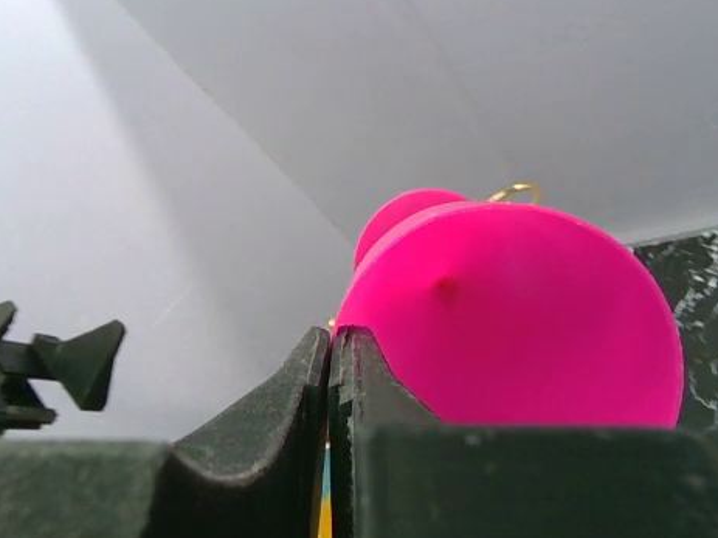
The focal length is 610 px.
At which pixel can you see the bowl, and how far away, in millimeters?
(520, 324), 141 millimeters

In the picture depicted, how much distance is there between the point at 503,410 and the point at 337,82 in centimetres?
81.2

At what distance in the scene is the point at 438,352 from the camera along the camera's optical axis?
0.142m

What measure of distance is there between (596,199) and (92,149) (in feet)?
2.388

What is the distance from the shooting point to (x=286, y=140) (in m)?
1.046

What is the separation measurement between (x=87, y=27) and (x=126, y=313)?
43.6 cm

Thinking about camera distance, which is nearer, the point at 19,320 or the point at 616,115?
the point at 616,115

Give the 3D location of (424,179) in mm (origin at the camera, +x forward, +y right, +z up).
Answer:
(967, 103, 142)

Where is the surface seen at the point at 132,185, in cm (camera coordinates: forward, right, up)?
(92.7, -34.3, 12.7)

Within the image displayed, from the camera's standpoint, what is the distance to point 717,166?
0.720 m

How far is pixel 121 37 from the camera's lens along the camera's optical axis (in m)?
0.949

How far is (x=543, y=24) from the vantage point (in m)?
0.696

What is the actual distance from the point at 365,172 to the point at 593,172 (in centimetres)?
37.0

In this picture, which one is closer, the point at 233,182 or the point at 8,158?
the point at 8,158

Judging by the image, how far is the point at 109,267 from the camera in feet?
2.913

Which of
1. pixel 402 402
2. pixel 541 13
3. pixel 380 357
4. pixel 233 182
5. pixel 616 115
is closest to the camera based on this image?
pixel 402 402

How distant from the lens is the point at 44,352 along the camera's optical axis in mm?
513

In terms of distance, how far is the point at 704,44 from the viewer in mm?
629
